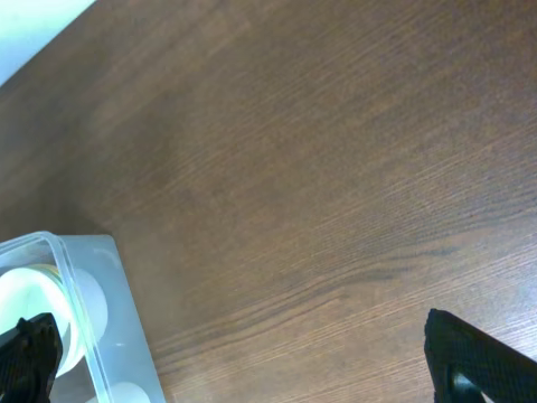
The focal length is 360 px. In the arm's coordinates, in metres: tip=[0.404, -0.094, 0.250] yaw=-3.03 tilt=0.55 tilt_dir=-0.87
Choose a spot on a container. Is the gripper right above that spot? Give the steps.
Container: at (121, 325)
Spot straight below the gripper: (325, 243)
Error right in the image ≈ -0.203 m
Error up in the image ≈ -0.090 m
Image right, in the arm's axes = (cos(yaw), sin(yaw)) = (cos(-3.03), sin(-3.03)) = (-0.994, -0.111)
Image up, in the arm's axes = (-sin(yaw), cos(yaw)) = (0.111, -0.994)
Move = error right × image right + error up × image up = -0.203 × (-0.994, -0.111) + (-0.090) × (0.111, -0.994) = (0.192, 0.112) m
Goal = tip + move = (0.404, -0.094) + (0.192, 0.112) = (0.596, 0.018) m
Distance to move = √(0.192² + 0.112²) = 0.222 m
Lined up (within 0.02 m)? 0.222 ≥ 0.02, so no
